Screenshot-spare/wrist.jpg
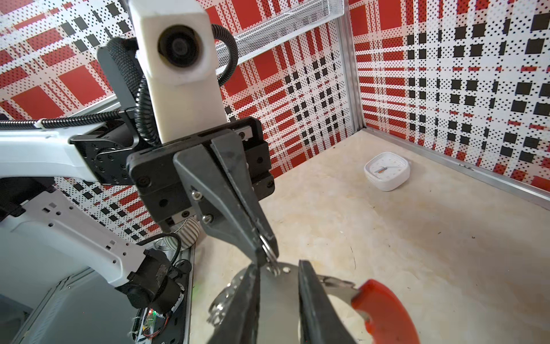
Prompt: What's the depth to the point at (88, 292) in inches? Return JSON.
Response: {"result_in": 24.4}

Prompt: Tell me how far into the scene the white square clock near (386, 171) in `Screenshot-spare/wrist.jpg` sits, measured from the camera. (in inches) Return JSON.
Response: {"result_in": 19.6}

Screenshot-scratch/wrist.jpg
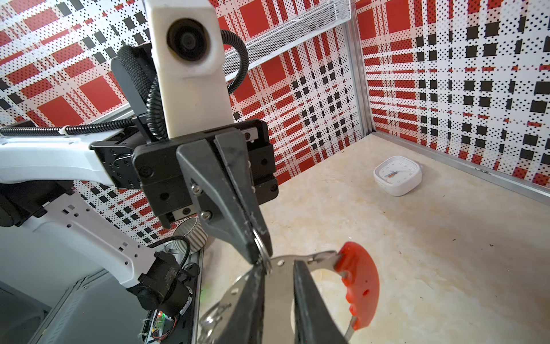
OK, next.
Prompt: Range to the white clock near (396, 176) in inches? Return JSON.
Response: {"result_in": 19.0}

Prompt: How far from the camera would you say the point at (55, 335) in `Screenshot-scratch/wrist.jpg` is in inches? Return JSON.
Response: {"result_in": 22.7}

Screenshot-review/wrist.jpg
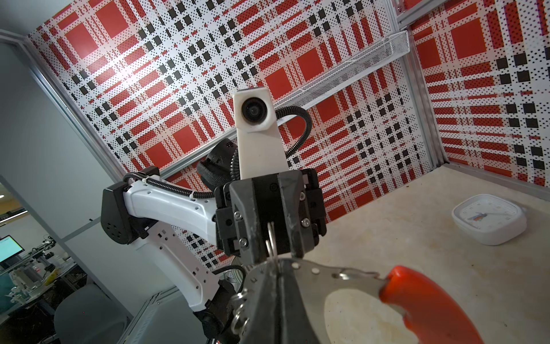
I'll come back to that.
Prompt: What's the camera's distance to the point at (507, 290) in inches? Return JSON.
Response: {"result_in": 12.5}

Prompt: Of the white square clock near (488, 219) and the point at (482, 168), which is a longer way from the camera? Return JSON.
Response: {"result": "point at (482, 168)"}

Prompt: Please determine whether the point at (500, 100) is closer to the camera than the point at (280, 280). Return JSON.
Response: {"result": false}

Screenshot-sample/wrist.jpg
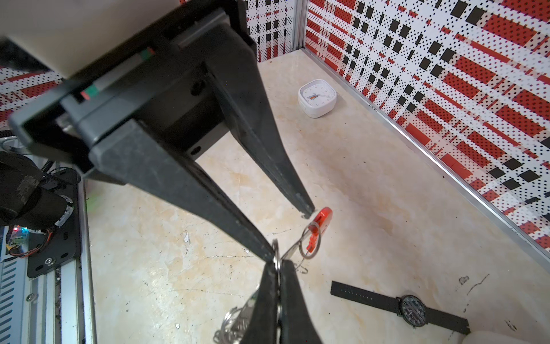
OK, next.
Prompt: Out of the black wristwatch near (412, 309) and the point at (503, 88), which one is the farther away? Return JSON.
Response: {"result": "point at (503, 88)"}

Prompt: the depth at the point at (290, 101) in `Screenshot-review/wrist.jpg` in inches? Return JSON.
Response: {"result_in": 23.8}

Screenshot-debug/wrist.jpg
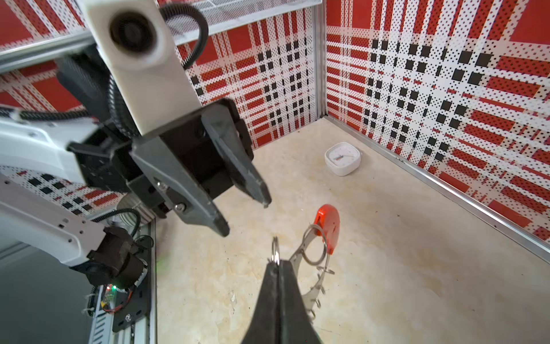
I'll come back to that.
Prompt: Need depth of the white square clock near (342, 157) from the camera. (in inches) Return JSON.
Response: {"result_in": 23.1}

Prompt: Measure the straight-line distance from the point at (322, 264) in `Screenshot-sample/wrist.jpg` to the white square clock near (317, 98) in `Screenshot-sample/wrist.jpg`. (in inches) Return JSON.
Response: {"result_in": 15.2}

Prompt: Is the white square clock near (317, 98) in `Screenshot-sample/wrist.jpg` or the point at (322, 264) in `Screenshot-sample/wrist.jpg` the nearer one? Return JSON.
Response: {"result": "point at (322, 264) in `Screenshot-sample/wrist.jpg`"}

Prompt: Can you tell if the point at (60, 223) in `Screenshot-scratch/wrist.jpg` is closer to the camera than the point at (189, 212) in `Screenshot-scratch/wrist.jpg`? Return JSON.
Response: {"result": false}

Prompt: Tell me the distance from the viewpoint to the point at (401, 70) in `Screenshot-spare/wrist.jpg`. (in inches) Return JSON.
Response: {"result_in": 21.8}

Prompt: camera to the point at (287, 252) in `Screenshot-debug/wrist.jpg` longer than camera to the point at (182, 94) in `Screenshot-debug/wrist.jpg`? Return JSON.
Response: {"result": true}

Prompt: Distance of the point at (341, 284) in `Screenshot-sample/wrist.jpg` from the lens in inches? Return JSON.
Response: {"result_in": 13.0}

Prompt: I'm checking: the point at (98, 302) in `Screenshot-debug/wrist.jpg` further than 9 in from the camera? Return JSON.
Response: {"result": true}

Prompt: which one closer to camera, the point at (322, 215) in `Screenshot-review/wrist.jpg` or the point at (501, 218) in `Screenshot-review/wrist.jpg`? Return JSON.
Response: {"result": "point at (322, 215) in `Screenshot-review/wrist.jpg`"}

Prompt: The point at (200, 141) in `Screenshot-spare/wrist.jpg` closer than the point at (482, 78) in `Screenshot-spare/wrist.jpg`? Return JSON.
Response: {"result": true}

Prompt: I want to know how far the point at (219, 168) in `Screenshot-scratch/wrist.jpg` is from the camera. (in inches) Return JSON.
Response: {"result_in": 4.6}

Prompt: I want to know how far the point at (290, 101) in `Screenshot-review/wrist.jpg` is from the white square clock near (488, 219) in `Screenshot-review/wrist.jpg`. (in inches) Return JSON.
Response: {"result_in": 20.9}

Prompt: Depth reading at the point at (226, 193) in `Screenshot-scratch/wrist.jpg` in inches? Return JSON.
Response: {"result_in": 4.2}

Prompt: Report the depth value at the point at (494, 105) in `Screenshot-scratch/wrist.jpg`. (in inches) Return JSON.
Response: {"result_in": 16.1}

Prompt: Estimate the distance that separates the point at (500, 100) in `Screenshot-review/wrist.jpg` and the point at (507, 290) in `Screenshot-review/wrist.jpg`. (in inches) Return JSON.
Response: {"result_in": 15.5}

